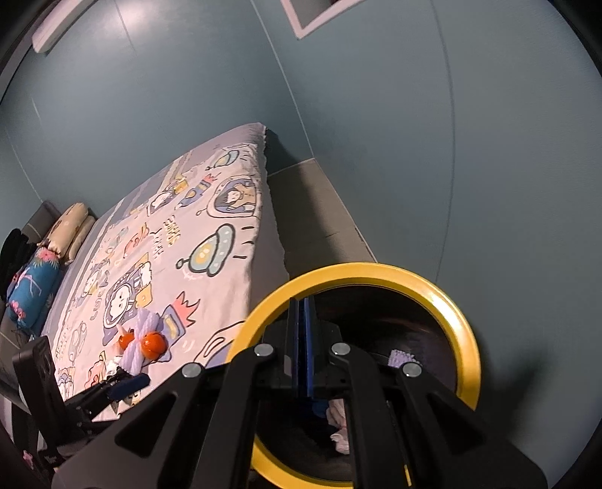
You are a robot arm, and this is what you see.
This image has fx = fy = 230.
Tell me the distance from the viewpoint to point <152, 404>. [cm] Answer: 4.4 cm
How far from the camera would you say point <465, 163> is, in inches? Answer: 8.1 in
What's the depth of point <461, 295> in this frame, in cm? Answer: 31.3 cm
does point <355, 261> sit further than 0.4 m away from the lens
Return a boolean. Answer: True
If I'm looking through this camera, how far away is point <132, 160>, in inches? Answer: 54.7 in
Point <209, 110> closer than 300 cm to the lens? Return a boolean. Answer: True
